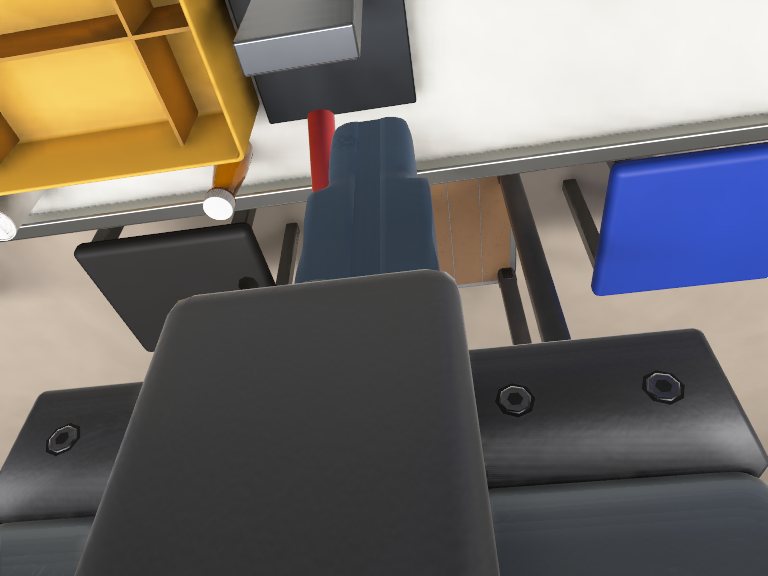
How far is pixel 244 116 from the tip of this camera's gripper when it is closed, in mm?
506

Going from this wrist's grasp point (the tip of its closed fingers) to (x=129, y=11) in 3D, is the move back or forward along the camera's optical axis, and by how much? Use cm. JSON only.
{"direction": "forward", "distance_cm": 38.8}

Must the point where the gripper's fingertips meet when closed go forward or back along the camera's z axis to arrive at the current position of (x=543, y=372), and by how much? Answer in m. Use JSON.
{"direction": "back", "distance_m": 0.083}

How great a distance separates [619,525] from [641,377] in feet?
0.064

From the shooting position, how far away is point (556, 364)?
72 millimetres

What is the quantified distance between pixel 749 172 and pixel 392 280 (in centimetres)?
136.1

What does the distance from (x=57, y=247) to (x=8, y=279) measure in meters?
0.285

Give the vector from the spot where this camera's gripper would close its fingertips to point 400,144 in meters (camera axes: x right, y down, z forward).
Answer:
(0.006, 0.000, -0.021)

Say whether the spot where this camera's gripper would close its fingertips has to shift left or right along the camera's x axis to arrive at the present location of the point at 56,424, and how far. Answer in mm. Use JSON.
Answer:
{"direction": "left", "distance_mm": 44}

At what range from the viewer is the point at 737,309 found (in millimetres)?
2154

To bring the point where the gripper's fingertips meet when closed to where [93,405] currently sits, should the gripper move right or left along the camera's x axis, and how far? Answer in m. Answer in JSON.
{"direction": "left", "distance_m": 0.040}

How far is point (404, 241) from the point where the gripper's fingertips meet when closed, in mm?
54

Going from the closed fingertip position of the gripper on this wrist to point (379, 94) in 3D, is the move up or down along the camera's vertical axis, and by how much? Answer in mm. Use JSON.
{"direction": "up", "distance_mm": 190}

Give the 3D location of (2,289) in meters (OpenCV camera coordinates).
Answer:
(-1.403, 0.006, 2.032)

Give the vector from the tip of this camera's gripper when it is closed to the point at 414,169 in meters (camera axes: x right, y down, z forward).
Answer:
(0.009, 0.006, -0.021)

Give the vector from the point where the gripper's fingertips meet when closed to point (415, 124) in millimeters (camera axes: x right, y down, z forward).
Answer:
(42, -174, 550)

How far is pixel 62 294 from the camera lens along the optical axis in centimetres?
205.4

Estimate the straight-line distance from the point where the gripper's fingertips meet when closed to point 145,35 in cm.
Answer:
50.0

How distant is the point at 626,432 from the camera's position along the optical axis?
0.064 m

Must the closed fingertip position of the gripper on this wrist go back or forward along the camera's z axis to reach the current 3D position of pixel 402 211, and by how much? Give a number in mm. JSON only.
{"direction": "back", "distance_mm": 40}
